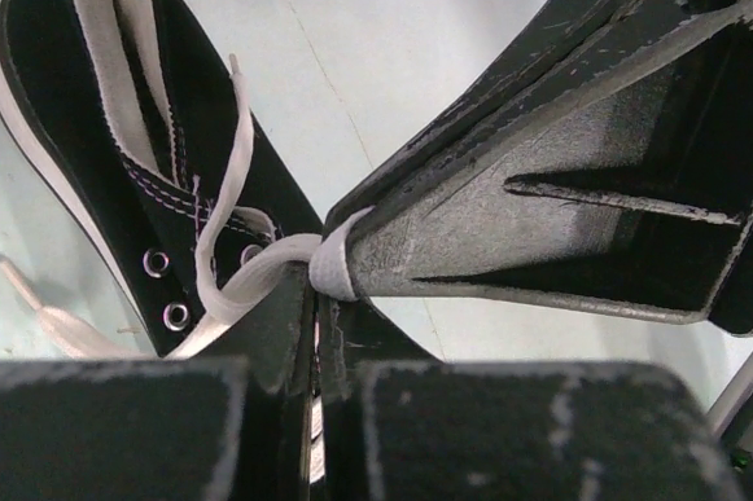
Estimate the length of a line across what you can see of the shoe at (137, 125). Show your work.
Physical span ≈ 6.4 cm
Endpoints: (48, 185), (224, 67)
Span in pixels = √((224 − 48)² + (185 − 67)²) = 212 px
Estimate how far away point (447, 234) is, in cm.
10.4
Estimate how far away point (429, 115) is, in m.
0.268
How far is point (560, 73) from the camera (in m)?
0.102
